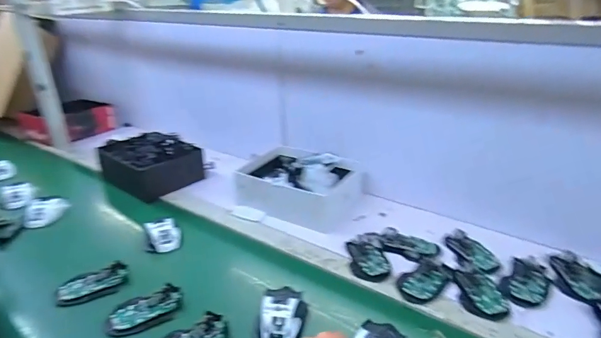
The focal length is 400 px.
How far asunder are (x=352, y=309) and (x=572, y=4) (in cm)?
253.4

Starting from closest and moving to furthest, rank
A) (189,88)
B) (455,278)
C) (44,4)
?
1. (455,278)
2. (44,4)
3. (189,88)

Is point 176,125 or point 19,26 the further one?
point 176,125

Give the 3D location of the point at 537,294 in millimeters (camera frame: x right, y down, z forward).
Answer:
(381, 202, 642)

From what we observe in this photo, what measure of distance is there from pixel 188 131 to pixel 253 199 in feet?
2.577

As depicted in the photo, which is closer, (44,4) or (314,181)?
(314,181)

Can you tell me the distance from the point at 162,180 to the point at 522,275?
2.782ft

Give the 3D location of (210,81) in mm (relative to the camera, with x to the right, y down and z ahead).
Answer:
(-343, -331, 1513)

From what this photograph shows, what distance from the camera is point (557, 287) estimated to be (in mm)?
660

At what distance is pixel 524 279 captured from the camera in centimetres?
67.5

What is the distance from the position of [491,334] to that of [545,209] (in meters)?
0.575

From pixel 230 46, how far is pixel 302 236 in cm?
91.1

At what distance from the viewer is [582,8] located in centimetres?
225.7

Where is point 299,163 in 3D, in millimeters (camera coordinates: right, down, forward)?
(-2, -15, 968)

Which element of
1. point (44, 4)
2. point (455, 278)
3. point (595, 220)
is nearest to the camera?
point (455, 278)

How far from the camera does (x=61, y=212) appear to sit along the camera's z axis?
0.896 meters

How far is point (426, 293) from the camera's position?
650 millimetres

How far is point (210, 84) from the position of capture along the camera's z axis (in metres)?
1.516

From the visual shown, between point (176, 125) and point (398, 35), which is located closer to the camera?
point (398, 35)

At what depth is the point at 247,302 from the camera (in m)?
0.634

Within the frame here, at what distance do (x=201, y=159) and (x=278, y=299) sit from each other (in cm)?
55.9

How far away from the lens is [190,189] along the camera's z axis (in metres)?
0.981

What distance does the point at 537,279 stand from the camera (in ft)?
2.216
